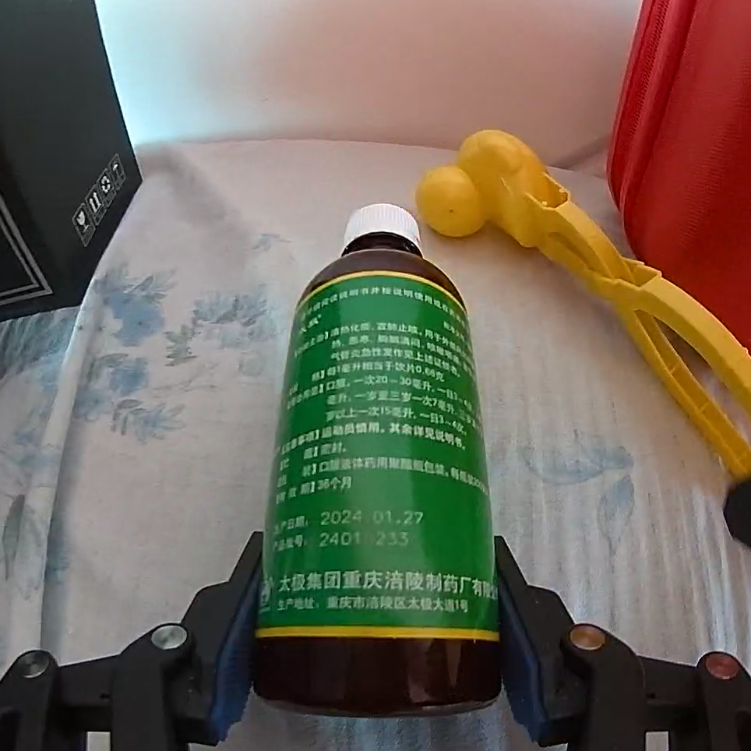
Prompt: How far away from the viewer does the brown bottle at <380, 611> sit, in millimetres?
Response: 78 millimetres.

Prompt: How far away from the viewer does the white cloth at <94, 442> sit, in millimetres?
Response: 168 millimetres.

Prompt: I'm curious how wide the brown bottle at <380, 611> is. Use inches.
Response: 1.8 inches.

